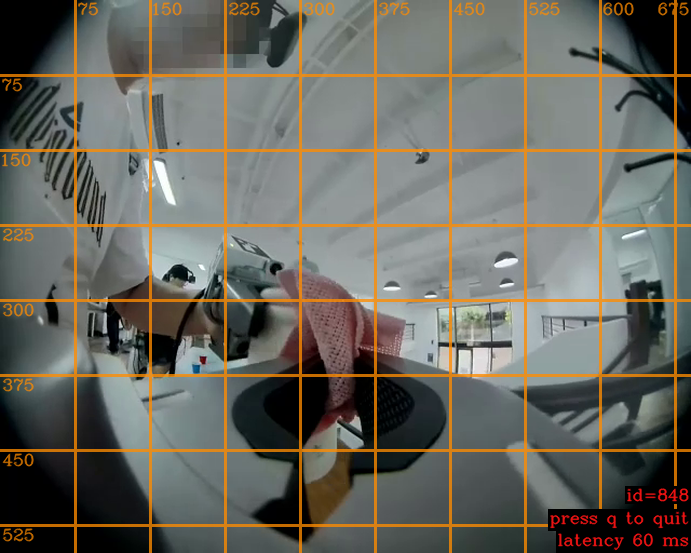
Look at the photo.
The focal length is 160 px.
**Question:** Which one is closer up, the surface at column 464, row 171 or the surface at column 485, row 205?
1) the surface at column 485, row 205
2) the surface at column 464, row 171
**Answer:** 2) the surface at column 464, row 171

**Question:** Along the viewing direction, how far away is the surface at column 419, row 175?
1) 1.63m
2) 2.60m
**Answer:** 2) 2.60m

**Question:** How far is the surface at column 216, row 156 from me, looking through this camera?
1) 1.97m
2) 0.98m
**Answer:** 1) 1.97m

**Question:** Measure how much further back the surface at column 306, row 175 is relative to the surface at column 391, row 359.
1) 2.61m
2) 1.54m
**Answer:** 1) 2.61m

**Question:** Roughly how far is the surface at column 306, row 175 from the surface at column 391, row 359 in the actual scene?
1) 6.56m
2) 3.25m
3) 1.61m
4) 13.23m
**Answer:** 2) 3.25m

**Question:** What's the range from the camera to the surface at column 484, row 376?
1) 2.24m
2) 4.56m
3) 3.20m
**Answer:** 2) 4.56m

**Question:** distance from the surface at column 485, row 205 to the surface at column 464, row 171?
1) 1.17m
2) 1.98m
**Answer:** 1) 1.17m

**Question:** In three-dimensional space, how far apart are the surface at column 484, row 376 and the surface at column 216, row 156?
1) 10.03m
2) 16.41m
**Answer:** 1) 10.03m

